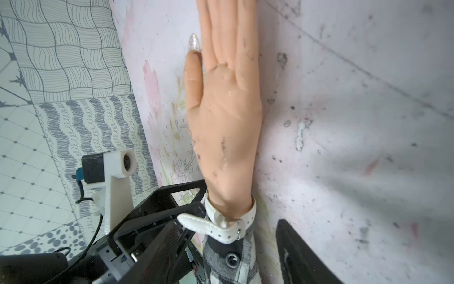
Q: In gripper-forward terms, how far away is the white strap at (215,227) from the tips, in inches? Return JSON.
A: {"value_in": 1.1}
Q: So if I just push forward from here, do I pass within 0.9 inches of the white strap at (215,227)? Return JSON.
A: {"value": false}
